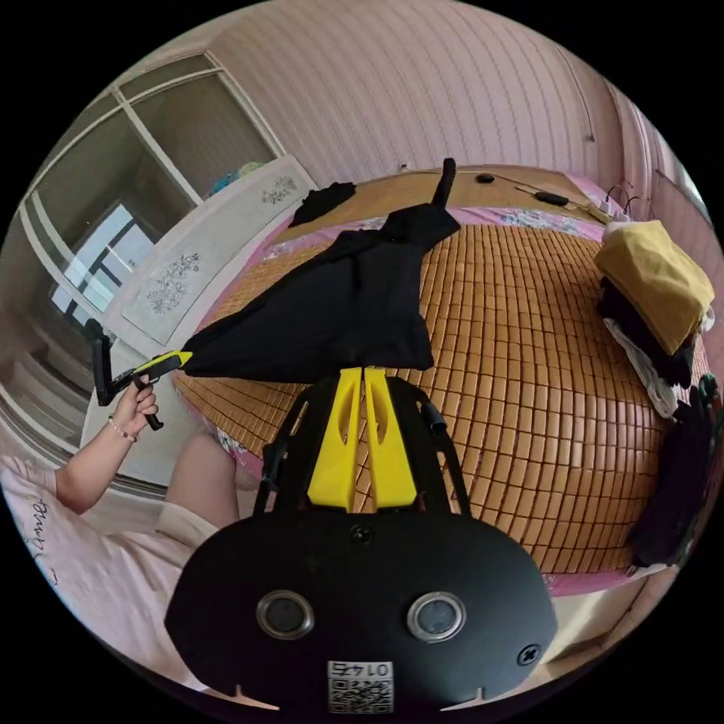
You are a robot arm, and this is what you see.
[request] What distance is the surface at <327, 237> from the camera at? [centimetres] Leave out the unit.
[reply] 75.4
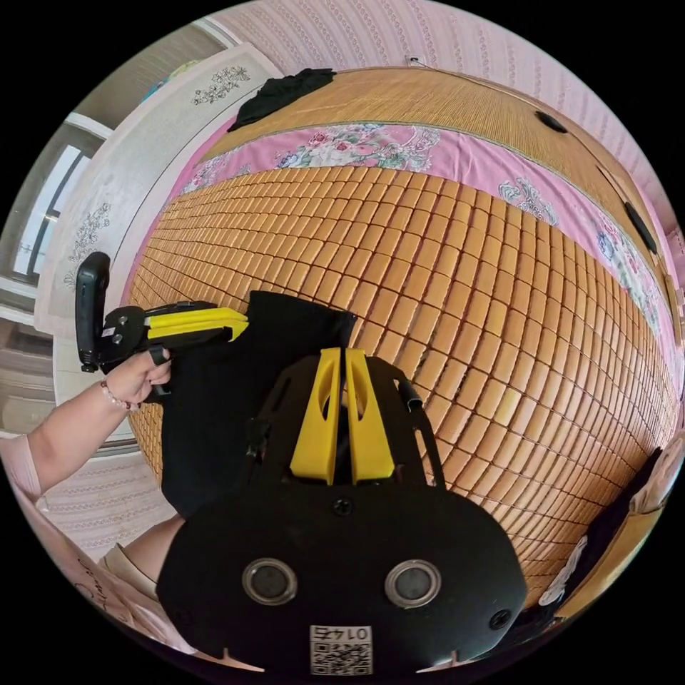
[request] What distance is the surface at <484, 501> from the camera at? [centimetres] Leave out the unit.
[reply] 15.4
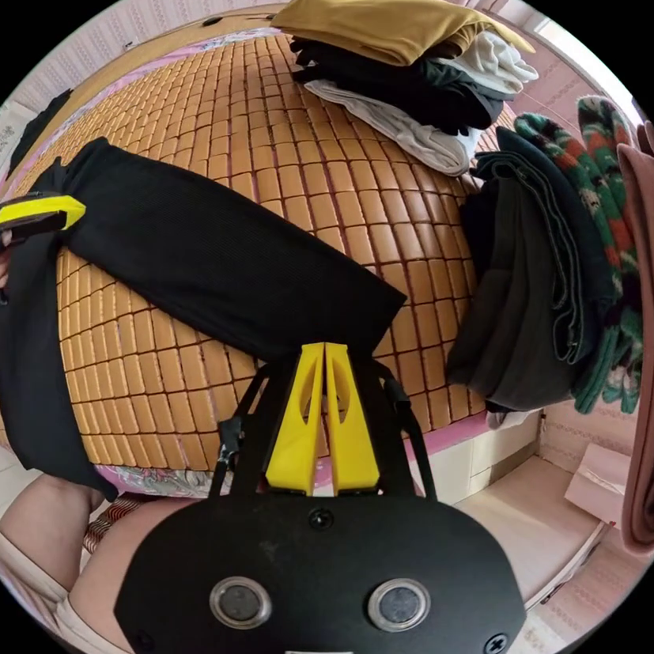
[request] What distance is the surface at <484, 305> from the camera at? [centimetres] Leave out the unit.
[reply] 14.2
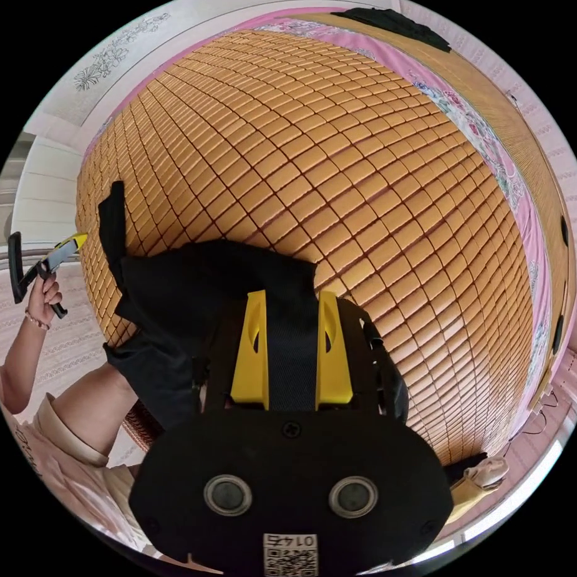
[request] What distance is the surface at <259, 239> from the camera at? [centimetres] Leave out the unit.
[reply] 19.3
